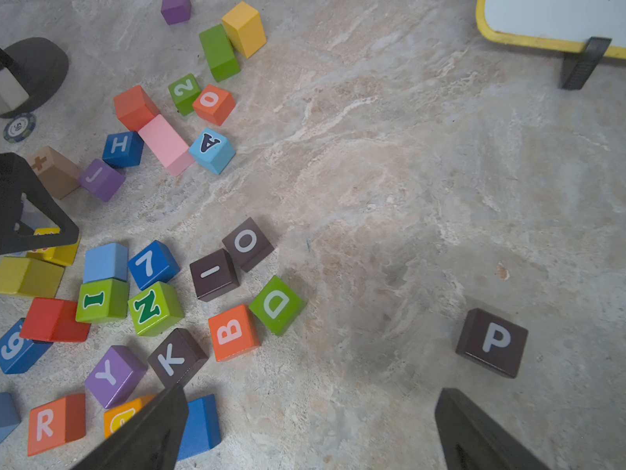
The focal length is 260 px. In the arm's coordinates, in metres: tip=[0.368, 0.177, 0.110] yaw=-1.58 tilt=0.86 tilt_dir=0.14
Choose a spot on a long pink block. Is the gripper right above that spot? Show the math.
Long pink block: pixel (165, 144)
Where the gripper would land: (334, 383)
Error right in the image ≈ -0.160 m
Error up in the image ≈ 0.198 m
Image right, in the arm's axes = (cos(yaw), sin(yaw)) = (cos(-1.58), sin(-1.58)) = (-0.009, -1.000)
Image up, in the arm's axes = (-sin(yaw), cos(yaw)) = (1.000, -0.009)
Move = error right × image right + error up × image up = -0.160 × (-0.009, -1.000) + 0.198 × (1.000, -0.009) = (0.199, 0.158) m
Goal = tip + move = (0.368, 0.177) + (0.199, 0.158) = (0.567, 0.335) m
Length of the move = √(0.199² + 0.158²) = 0.254 m
Lined up (within 0.02 m)? 0.254 ≥ 0.02, so no
